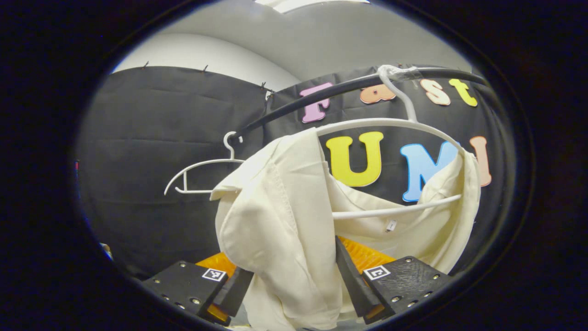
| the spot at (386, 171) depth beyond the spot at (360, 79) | 46.7 centimetres. |
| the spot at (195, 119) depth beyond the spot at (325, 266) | 66.7 centimetres. |
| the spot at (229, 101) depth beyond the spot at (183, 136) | 24.8 centimetres. |
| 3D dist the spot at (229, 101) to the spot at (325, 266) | 121.4 centimetres. |
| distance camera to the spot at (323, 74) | 207.5 centimetres. |
